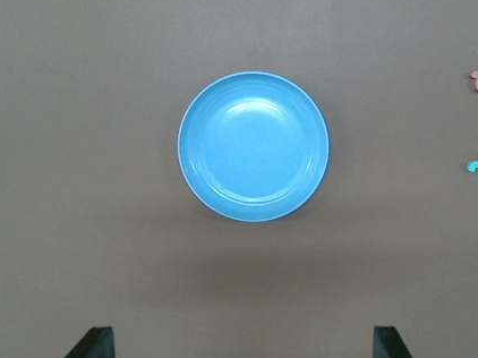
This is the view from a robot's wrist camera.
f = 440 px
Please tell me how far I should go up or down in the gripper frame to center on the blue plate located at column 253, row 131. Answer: 76 millimeters up
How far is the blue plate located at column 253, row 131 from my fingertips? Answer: 441 millimeters
